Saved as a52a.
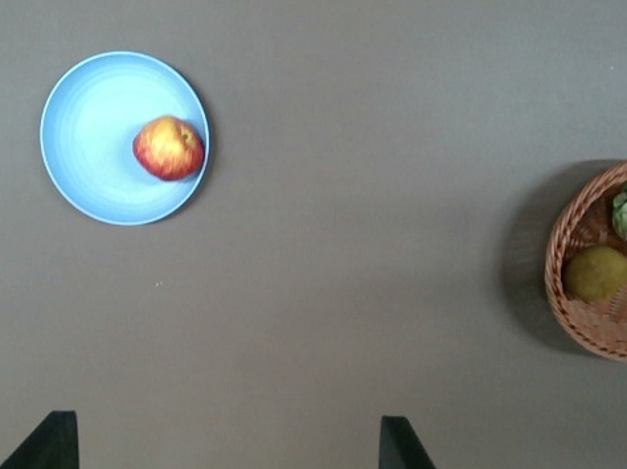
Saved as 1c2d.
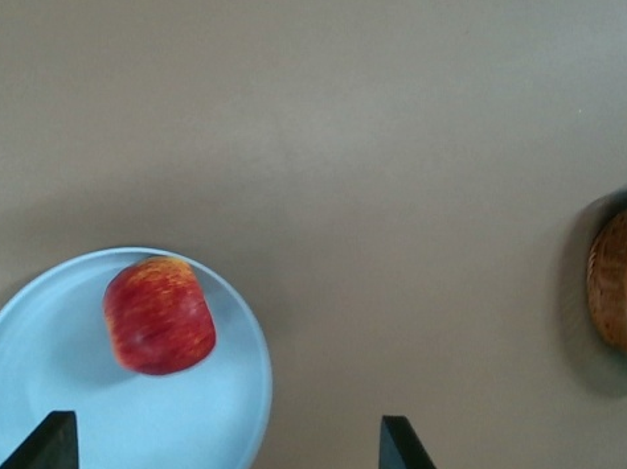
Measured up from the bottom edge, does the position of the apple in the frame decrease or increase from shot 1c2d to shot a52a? Increase.
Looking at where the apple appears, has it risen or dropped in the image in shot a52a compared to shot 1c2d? Risen.
